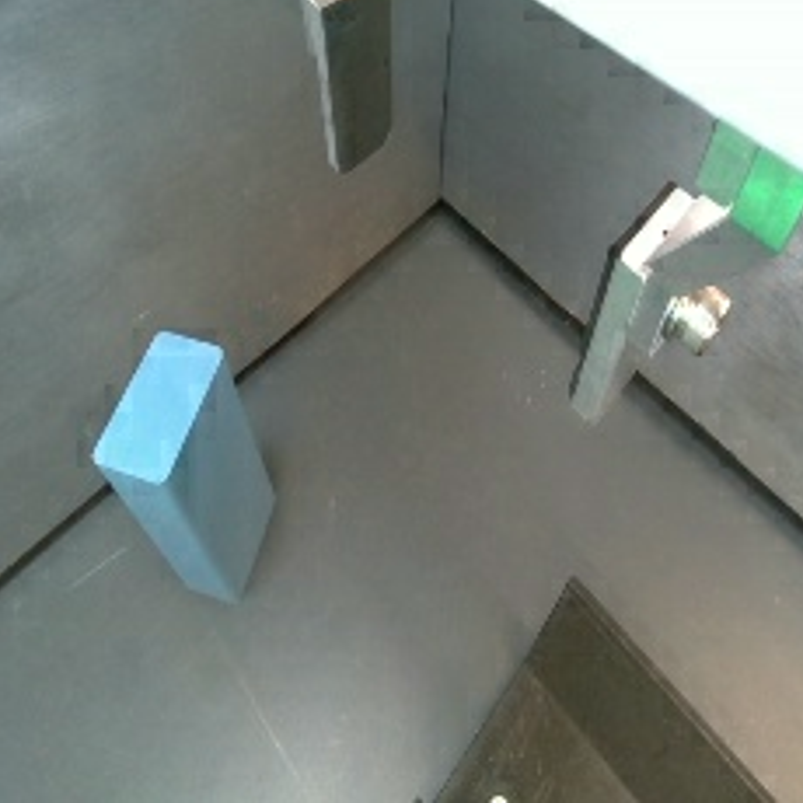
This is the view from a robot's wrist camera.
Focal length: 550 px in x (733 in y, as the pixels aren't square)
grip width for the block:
2.4 inches
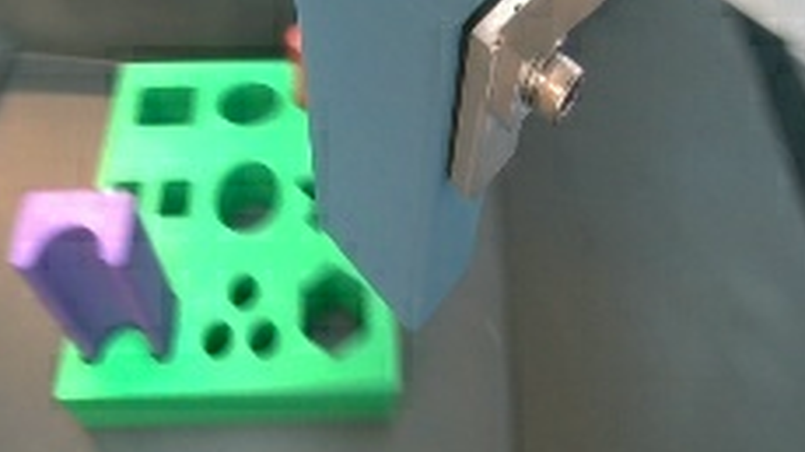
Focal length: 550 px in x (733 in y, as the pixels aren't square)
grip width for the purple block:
3.2 inches
